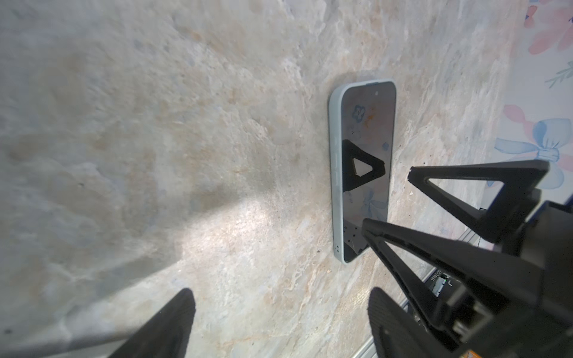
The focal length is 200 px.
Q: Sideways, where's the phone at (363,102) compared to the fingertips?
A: right by 65 millimetres
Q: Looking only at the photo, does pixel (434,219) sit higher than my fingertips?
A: yes
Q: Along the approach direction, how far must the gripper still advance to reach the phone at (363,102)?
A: 102 millimetres
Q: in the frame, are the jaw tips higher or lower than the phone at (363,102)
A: lower
